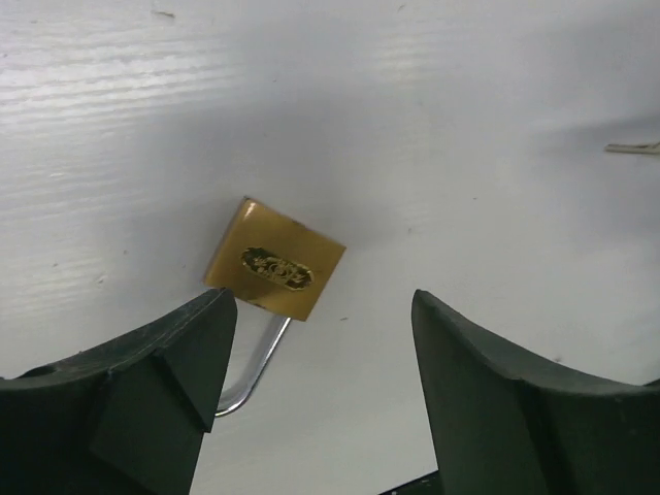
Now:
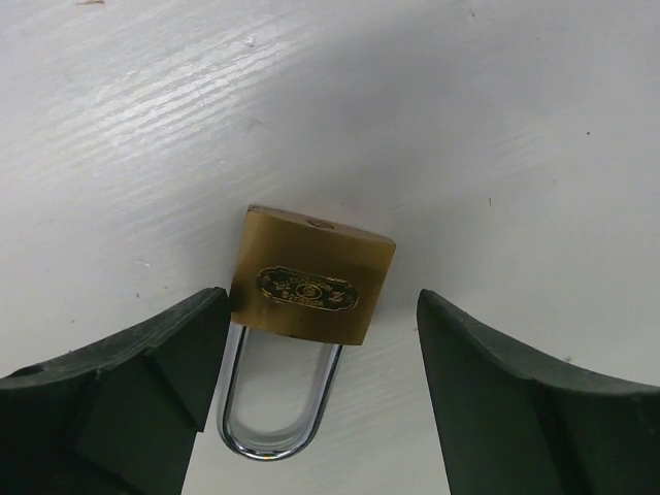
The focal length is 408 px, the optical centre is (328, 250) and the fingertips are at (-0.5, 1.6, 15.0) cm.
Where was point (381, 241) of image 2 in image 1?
[337, 243]
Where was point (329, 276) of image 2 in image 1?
[296, 262]
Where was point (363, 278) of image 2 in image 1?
[319, 268]
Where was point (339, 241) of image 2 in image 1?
[308, 236]
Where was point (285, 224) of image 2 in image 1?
[272, 215]
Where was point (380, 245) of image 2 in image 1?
[336, 246]
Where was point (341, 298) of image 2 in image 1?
[301, 280]
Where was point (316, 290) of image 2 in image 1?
[284, 270]
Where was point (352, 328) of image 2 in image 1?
[302, 305]
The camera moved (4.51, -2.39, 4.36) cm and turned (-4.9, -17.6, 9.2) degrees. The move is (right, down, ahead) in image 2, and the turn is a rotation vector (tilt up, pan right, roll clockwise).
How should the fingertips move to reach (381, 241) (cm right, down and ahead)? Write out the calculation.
Same point in image 1: (337, 243)
Lens distortion: small
With the camera's turn undone = (337, 243) rotated by (4.9, 17.6, -9.2) degrees = (463, 194)
Parallax in x = 463 − 381 = 82 px
Pixels from centre = 463 − 328 = 135 px
Depth = (focal length × move right − pixels from centre × move ahead) / parallax = (408 × 4.51 − 135 × 4.36) / 82 = (1840.08 − 588.6) / 82 = 1251.48 / 82 = 15.3 cm
Right of the camera = (x − centre x) × depth / focal length = (381 − 328) × 15.3 / 408 = 2.0 cm
Down from the camera = (y − centre y) × depth / focal length = (241 − 250) × 15.3 / 408 = -0.3 cm
From the fingertips = (right, down, depth) − fingertips = (2.0, -0.3, 15.3) − (-0.5, 1.6, 15.0) = (2.5, -1.9, 0.3) cm
Between the fingers? no
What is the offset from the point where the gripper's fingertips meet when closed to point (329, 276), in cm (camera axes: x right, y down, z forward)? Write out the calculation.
Same point in image 1: (296, 262)
Lens distortion: small
With the camera's turn undone = (296, 262) rotated by (4.9, 17.6, -9.2) degrees = (422, 222)
Parallax in x = 422 − 329 = 93 px
Pixels from centre = 422 − 328 = 94 px
Depth = (focal length × move right − pixels from centre × move ahead) / parallax = (408 × 4.51 − 94 × 4.36) / 93 = (1840.08 − 409.84) / 93 = 1430.24 / 93 = 15.4 cm
Right of the camera = (x − centre x) × depth / focal length = (329 − 328) × 15.4 / 408 = 0.0 cm
Down from the camera = (y − centre y) × depth / focal length = (276 − 250) × 15.4 / 408 = 1.0 cm
From the fingertips = (right, down, depth) − fingertips = (0.0, 1.0, 15.4) − (-0.5, 1.6, 15.0) = (0.5, -0.6, 0.4) cm
Between the fingers? maybe
